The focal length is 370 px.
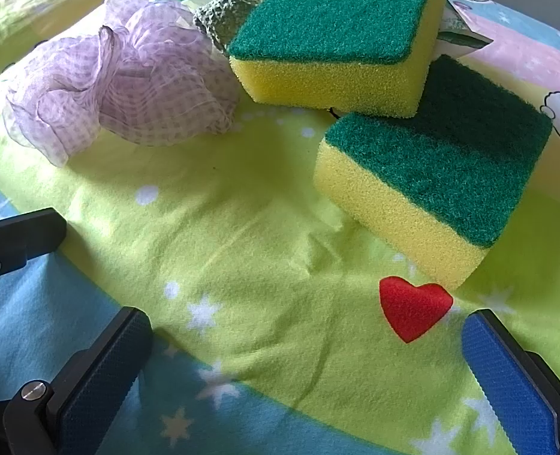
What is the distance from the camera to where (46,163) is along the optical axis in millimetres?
147

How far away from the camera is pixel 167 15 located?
5.41 inches

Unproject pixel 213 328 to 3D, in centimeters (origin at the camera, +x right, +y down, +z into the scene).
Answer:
(-2.0, 3.0, 10.8)

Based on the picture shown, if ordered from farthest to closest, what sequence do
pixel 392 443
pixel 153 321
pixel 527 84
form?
pixel 527 84 > pixel 153 321 > pixel 392 443

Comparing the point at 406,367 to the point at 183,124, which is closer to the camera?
the point at 406,367

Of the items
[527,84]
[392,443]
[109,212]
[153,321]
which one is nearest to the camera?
[392,443]

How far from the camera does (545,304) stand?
0.106 meters

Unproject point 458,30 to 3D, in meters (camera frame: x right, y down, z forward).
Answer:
(0.083, -0.092, 0.141)

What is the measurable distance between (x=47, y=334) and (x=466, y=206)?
0.141 metres

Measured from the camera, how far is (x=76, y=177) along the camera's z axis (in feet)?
0.465

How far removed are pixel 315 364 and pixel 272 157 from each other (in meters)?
0.082

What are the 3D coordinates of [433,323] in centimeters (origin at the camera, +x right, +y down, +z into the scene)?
(4.7, 3.0, 10.6)

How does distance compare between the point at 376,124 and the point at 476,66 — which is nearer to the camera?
the point at 376,124

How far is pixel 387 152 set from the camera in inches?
4.17

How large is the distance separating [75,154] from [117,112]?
0.144ft

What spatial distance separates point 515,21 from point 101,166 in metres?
0.393

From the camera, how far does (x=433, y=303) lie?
0.109m

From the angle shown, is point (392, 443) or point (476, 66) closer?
point (392, 443)

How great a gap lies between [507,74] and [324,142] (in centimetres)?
18.4

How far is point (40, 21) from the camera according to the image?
0.260m

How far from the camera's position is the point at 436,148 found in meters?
0.107

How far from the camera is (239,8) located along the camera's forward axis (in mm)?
122

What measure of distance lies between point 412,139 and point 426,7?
4.3cm
